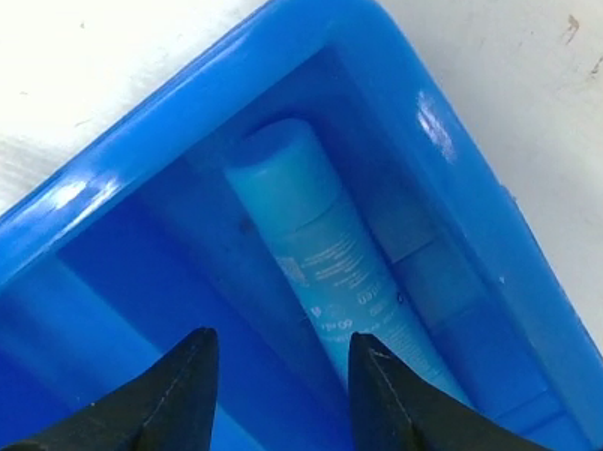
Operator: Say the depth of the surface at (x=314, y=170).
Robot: approx. 176 mm
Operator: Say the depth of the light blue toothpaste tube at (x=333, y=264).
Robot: approx. 185 mm
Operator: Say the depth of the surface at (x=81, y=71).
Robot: approx. 183 mm
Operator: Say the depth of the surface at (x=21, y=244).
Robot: approx. 116 mm
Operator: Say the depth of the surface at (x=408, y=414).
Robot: approx. 88 mm
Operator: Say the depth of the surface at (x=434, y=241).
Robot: approx. 214 mm
